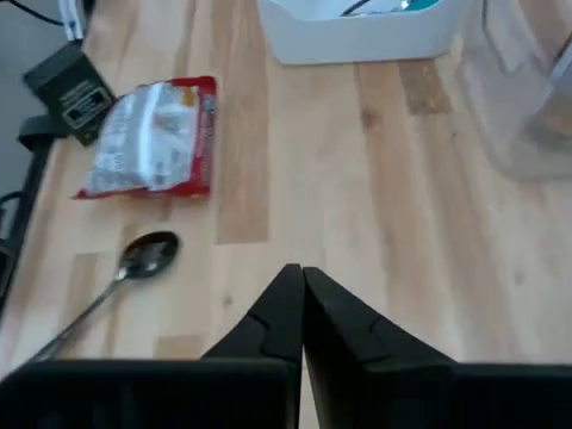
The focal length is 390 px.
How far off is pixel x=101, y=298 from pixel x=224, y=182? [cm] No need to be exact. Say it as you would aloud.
fourteen centimetres
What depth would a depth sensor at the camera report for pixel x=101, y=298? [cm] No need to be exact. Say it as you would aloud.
thirty-one centimetres
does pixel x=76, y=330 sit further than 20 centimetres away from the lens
yes
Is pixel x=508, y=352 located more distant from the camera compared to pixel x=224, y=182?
no
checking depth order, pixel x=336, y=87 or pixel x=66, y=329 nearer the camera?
pixel x=66, y=329
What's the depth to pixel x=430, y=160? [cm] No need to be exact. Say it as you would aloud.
thirty-four centimetres
